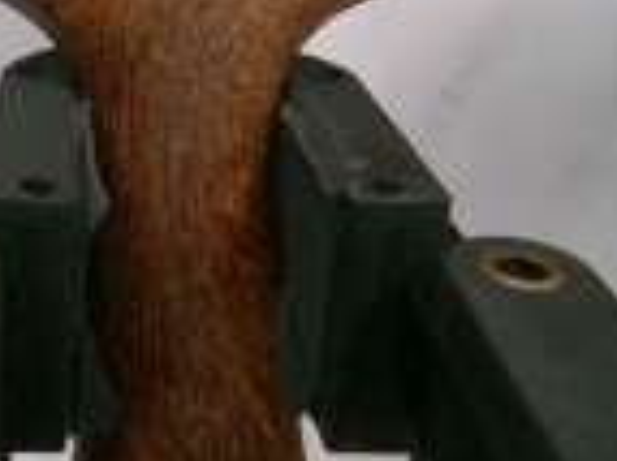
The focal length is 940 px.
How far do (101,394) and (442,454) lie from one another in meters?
0.03

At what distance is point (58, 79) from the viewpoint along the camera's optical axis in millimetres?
94

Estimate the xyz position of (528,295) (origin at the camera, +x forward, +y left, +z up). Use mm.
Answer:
(75, -16, -5)

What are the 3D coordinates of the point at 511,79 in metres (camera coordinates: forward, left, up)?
(0.282, -0.056, 0.044)

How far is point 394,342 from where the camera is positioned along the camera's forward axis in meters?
0.08

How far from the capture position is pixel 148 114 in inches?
3.35

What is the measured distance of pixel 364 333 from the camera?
0.08 metres

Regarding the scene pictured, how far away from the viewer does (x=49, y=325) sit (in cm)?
7.5

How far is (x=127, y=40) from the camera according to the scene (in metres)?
0.09

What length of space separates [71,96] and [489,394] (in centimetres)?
4.8

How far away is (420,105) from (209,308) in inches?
7.53

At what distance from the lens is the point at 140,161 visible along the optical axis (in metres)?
0.09

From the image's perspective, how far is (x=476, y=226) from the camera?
0.24 m

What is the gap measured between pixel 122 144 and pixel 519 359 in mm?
39

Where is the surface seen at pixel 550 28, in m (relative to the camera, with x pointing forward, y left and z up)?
(0.301, -0.072, 0.063)

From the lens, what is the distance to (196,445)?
8.3cm
